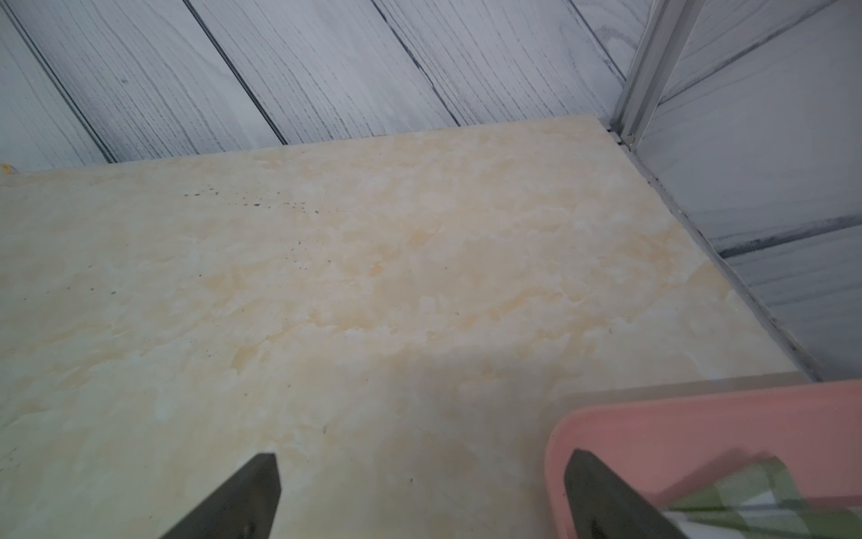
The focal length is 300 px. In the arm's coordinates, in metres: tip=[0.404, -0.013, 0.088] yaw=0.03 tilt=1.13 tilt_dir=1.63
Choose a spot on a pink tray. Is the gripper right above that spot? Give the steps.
Pink tray: pixel (671, 444)
Spot straight below the gripper: (437, 487)
Error right in the image ~ 0.126 m
Error up in the image ~ 0.017 m
Image right, in the arm's axes = (cos(yaw), sin(yaw)) = (cos(0.03), sin(0.03)) = (1.000, 0.030)
Image up, in the arm's axes = (-sin(yaw), cos(yaw)) = (-0.030, 1.000)
Move = error right * image right + error up * image up = 0.126 * (1.000, 0.030) + 0.017 * (-0.030, 1.000) = (0.125, 0.021) m
Goal = tip + move = (0.404, -0.013) + (0.125, 0.021) = (0.529, 0.008) m
Length of the move = sqrt(0.125**2 + 0.021**2) = 0.127 m
Lined up (within 0.02 m)? 0.127 >= 0.02, so no
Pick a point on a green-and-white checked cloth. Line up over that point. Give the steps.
Green-and-white checked cloth: pixel (749, 506)
Spot straight below the gripper: (437, 487)
Error right in the image ~ 0.144 m
Error up in the image ~ -0.008 m
Image right, in the arm's axes = (cos(yaw), sin(yaw)) = (cos(0.03), sin(0.03)) = (1.000, 0.030)
Image up, in the arm's axes = (-sin(yaw), cos(yaw)) = (-0.030, 1.000)
Move = error right * image right + error up * image up = 0.144 * (1.000, 0.030) + (-0.008) * (-0.030, 1.000) = (0.144, -0.004) m
Goal = tip + move = (0.404, -0.013) + (0.144, -0.004) = (0.548, -0.017) m
Length of the move = sqrt(0.144**2 + (-0.004)**2) = 0.144 m
Lined up already (within 0.02 m)? 0.144 >= 0.02, so no
